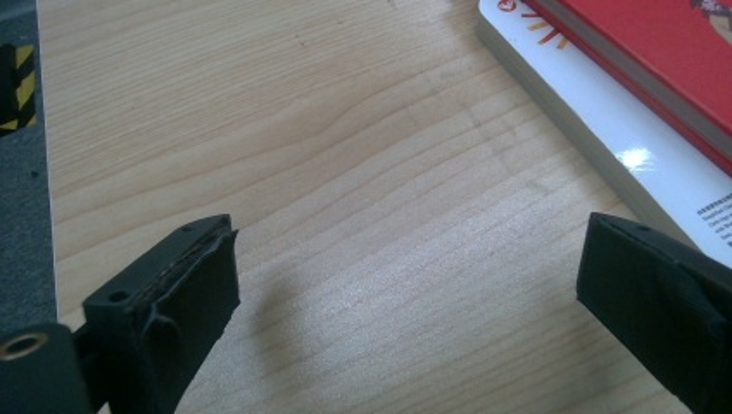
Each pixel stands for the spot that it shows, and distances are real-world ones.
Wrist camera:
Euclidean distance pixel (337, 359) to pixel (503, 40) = 121 mm
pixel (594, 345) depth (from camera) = 98 mm
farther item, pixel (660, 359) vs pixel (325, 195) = Pixel (325, 195)
